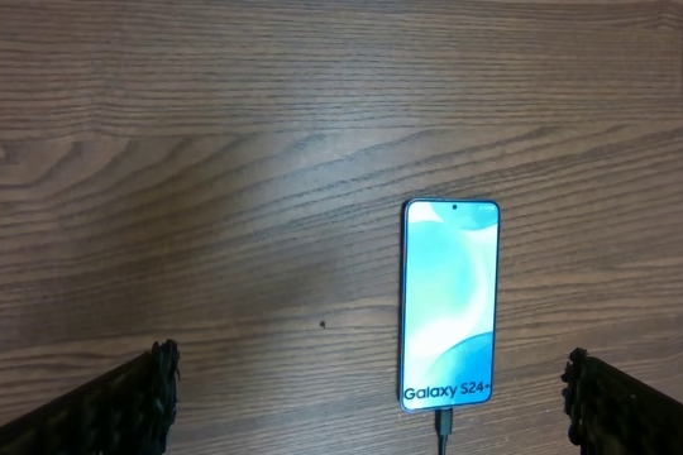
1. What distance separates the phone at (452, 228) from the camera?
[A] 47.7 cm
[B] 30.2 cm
B
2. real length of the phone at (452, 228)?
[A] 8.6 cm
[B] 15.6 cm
B
